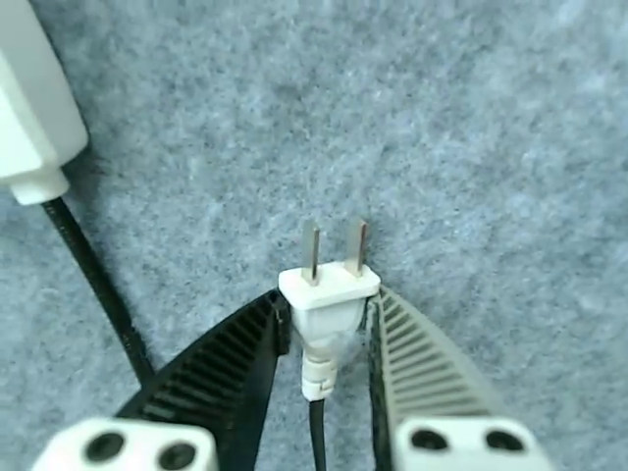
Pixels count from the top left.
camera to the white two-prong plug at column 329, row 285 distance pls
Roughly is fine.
around 113 mm

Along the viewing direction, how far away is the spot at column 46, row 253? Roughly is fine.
around 118 mm

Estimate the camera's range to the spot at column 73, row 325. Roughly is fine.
around 128 mm

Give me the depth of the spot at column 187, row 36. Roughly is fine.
around 93 mm

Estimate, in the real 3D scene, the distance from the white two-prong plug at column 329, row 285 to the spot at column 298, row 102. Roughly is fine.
around 45 mm

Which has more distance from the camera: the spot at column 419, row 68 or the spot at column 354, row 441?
the spot at column 354, row 441

